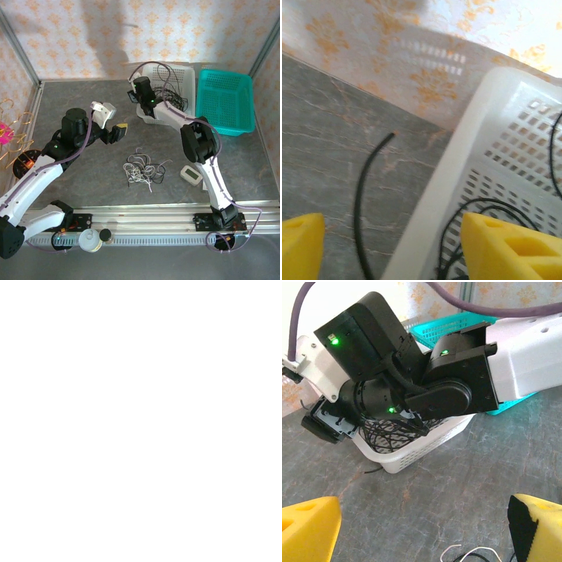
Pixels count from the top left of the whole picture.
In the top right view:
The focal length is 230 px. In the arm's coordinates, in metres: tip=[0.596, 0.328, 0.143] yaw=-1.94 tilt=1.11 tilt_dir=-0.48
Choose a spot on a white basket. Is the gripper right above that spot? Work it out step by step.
White basket: pixel (466, 140)
Where the gripper would land: (361, 264)
Offset right in the picture ≈ 0.050 m
Offset up in the picture ≈ 0.057 m
Picture right, in the arm's axes = (cos(yaw), sin(yaw)) = (cos(-1.94), sin(-1.94)) = (-0.361, -0.933)
Picture up, in the arm's axes = (-sin(yaw), cos(yaw)) = (0.933, -0.361)
Move = offset right × picture right + offset up × picture up = 0.050 × (-0.361, -0.933) + 0.057 × (0.933, -0.361) = (0.035, -0.067) m
Goal = tip + move = (0.596, 0.328) + (0.035, -0.067) = (0.631, 0.261) m
Distance to move = √(0.035² + (-0.067)²) = 0.076 m
Lined up (within 0.02 m)? 0.076 ≥ 0.02, so no
